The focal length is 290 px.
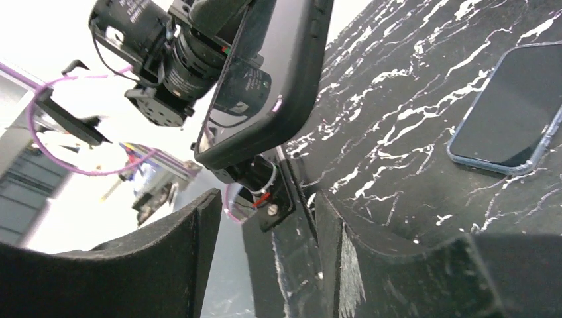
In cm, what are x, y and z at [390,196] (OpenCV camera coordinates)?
(12.6, 4.0, 33.2)

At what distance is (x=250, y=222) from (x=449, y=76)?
0.367m

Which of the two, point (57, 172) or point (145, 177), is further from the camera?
point (57, 172)

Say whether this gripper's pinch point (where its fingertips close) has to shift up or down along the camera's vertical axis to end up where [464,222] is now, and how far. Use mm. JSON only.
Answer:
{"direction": "down", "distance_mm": 38}

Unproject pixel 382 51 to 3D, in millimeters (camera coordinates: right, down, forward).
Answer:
(175, -193, 497)

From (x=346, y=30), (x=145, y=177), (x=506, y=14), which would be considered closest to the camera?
(x=506, y=14)

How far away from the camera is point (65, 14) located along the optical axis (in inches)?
22.59

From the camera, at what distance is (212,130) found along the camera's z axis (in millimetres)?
124

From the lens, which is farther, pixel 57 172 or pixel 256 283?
pixel 57 172

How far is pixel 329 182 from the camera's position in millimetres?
414

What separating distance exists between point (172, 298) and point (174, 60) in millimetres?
241

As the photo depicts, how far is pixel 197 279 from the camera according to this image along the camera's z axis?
108 mm

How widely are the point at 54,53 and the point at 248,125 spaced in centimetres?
73.3

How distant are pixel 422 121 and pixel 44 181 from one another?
2725 millimetres

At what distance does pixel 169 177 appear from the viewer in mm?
876

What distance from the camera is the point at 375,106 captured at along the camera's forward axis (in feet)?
1.421

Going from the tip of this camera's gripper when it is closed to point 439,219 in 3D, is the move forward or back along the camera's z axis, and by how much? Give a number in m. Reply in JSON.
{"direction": "forward", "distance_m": 0.130}

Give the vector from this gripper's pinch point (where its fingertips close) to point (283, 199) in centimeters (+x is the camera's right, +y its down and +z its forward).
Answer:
(1.2, 4.2, 31.3)

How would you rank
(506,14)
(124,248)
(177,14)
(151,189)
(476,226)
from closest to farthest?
(124,248) → (177,14) → (476,226) → (506,14) → (151,189)

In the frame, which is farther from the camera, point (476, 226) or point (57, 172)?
point (57, 172)

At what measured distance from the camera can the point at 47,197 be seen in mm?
2128

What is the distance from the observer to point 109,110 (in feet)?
1.408

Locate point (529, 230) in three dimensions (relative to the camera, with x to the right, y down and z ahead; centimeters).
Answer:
(19.9, 5.5, 22.7)

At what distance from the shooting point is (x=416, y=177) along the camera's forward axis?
1.057 feet

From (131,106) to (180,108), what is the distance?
119 millimetres

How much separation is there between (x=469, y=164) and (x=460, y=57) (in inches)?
6.63

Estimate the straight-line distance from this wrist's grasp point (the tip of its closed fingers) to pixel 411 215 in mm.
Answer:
214
